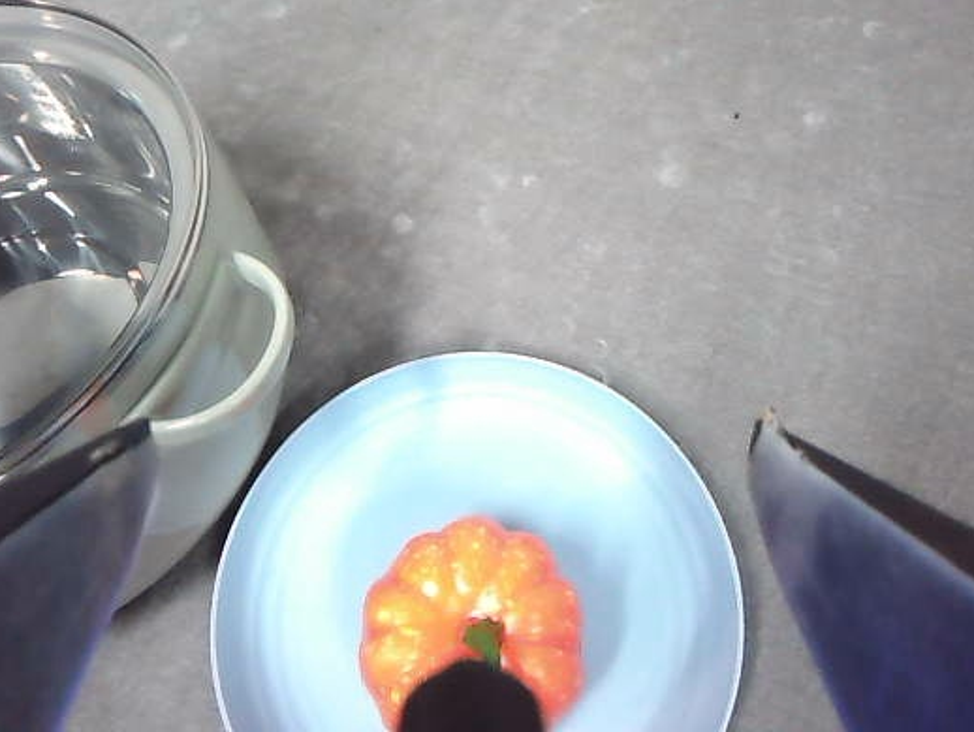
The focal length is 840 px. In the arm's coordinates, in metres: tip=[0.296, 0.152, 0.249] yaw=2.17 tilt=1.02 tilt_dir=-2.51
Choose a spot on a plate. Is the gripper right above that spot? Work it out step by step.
Plate: at (595, 471)
Where the gripper would land: (473, 679)
Gap right in the picture ≈ 0.050 m
Gap up in the picture ≈ 0.092 m
Picture right, in the arm's axes = (cos(yaw), sin(yaw)) = (cos(2.17), sin(2.17)) = (-0.564, 0.826)
Picture up, in the arm's axes = (-sin(yaw), cos(yaw)) = (-0.826, -0.564)
Move = gap right × picture right + gap up × picture up = 0.050 × (-0.564, 0.826) + 0.092 × (-0.826, -0.564) = (-0.104, -0.011) m
New position = tip + move = (0.296, 0.152) + (-0.104, -0.011) = (0.192, 0.141) m
Distance to move = √((-0.104)² + (-0.011)²) = 0.105 m
Lined up (within 0.02 m)? 0.105 ≥ 0.02, so no
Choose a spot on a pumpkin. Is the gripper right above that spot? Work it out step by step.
Pumpkin: at (469, 620)
Where the gripper would land: (473, 679)
Gap right in the picture ≈ -0.001 m
Gap up in the picture ≈ 0.019 m
Picture right, in the arm's axes = (cos(yaw), sin(yaw)) = (cos(2.17), sin(2.17)) = (-0.564, 0.826)
Picture up, in the arm's axes = (-sin(yaw), cos(yaw)) = (-0.826, -0.564)
Move = gap right × picture right + gap up × picture up = -0.001 × (-0.564, 0.826) + 0.019 × (-0.826, -0.564) = (-0.015, -0.012) m
New position = tip + move = (0.296, 0.152) + (-0.015, -0.012) = (0.281, 0.140) m
Distance to move = √((-0.015)² + (-0.012)²) = 0.019 m
Lined up (within 0.02 m)? 0.019 < 0.02, so yes
